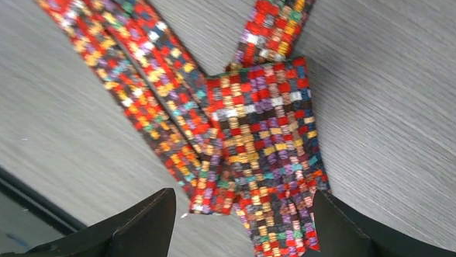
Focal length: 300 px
* **end effector lateral offset to the necktie located at column 120, row 36 (mm; count right as positive):** -103
* **gripper approach distance the necktie located at column 120, row 36 (mm):** 153
